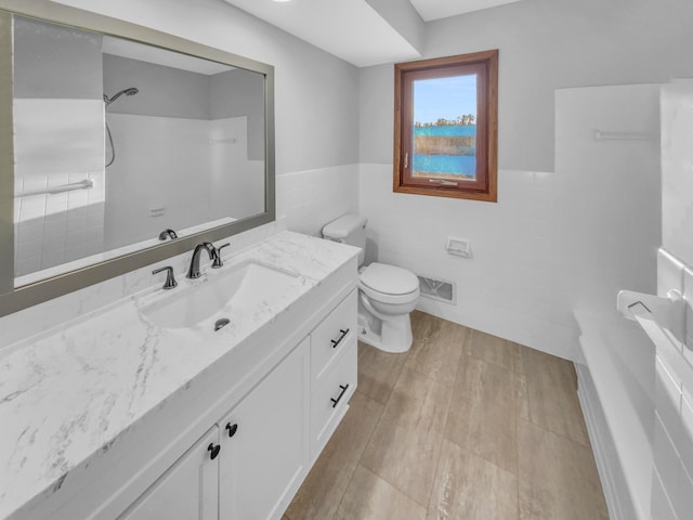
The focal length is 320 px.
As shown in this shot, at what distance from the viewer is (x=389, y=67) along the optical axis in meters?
2.43

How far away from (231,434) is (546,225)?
208 cm

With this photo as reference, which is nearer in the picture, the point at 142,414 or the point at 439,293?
the point at 142,414

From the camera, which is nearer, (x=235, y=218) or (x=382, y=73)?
(x=235, y=218)

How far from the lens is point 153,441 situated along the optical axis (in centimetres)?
67

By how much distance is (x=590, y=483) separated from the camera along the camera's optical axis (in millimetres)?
1318

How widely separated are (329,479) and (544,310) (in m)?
1.71

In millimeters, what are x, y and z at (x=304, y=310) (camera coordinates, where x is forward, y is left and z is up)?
(1179, 155, -187)

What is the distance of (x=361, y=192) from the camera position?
2746 mm

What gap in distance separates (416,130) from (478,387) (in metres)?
1.88

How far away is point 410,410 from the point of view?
67.4 inches

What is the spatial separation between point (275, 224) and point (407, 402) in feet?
4.08

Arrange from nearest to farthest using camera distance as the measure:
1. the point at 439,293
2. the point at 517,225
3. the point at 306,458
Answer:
the point at 306,458 → the point at 517,225 → the point at 439,293

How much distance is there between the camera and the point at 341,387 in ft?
5.08

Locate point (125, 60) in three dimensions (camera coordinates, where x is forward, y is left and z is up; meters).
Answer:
(1.09, 0.76, 0.69)

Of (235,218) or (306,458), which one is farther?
(235,218)

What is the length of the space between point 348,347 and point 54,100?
141 cm

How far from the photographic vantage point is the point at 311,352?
4.10 feet

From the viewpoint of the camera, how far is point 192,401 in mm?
752

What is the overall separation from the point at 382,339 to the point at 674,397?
66.4 inches

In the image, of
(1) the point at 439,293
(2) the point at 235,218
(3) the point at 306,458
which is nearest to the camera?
(3) the point at 306,458

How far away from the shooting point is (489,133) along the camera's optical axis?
6.97 ft

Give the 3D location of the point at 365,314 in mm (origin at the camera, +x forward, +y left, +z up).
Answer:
(2348, -140, -405)
